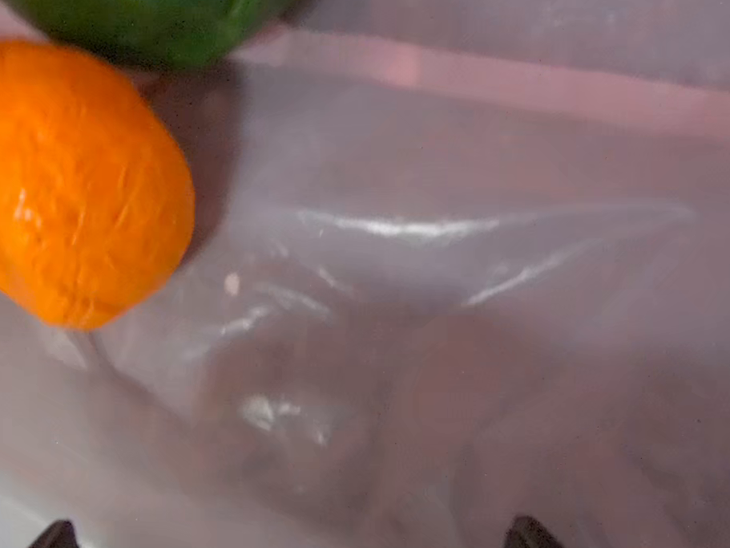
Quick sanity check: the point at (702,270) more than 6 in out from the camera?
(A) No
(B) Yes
(A) No

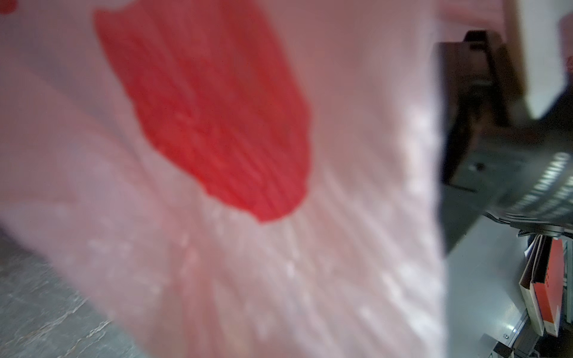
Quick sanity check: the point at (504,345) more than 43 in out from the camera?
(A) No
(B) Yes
(A) No

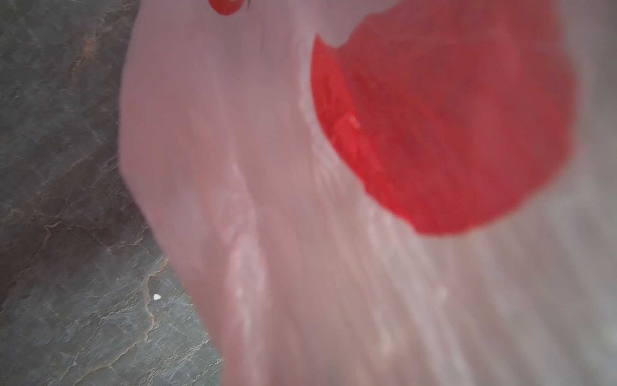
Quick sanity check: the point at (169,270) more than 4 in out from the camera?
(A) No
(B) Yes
(B) Yes

